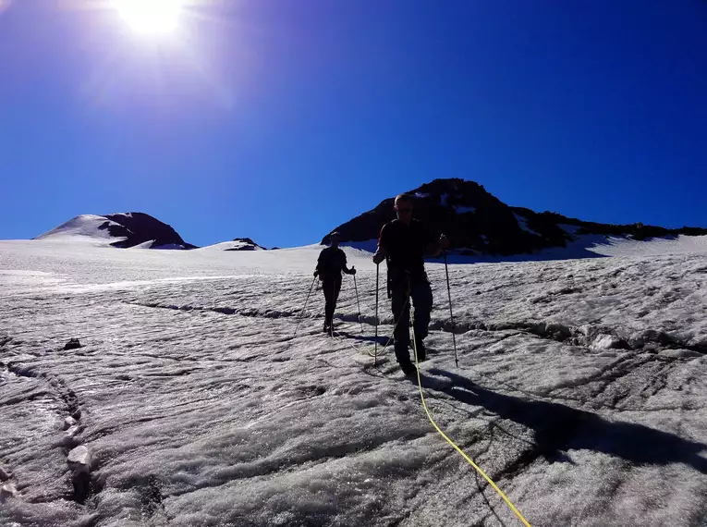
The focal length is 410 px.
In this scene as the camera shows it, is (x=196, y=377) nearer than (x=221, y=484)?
No

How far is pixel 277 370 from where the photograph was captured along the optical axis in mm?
5578

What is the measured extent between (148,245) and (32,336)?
73.2 m

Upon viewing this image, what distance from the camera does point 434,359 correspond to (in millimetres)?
5844

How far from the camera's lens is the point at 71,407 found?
428 cm

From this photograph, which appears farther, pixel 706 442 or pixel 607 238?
pixel 607 238

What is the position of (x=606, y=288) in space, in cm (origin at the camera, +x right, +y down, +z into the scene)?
(497, 48, 797)

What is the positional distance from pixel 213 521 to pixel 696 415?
3981mm

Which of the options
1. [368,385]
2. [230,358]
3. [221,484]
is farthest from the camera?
[230,358]

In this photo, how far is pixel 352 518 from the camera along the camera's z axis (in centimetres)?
242

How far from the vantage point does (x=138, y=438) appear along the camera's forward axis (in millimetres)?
3424

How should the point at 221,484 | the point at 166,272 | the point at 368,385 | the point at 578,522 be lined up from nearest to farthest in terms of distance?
the point at 578,522 → the point at 221,484 → the point at 368,385 → the point at 166,272

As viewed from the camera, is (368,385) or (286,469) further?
(368,385)

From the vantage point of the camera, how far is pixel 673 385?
4.24 metres

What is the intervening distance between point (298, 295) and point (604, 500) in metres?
11.0

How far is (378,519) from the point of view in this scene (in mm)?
2426

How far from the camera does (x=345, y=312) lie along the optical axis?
10.5 metres

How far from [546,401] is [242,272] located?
1124 inches

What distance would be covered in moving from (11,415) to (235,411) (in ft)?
7.51

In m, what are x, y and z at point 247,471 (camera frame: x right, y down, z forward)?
(-0.75, 1.48, 2.88)

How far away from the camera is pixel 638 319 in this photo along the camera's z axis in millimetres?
6141

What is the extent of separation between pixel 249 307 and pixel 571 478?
33.4ft

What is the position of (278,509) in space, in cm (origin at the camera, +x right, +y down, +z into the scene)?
(-45, 149, 246)
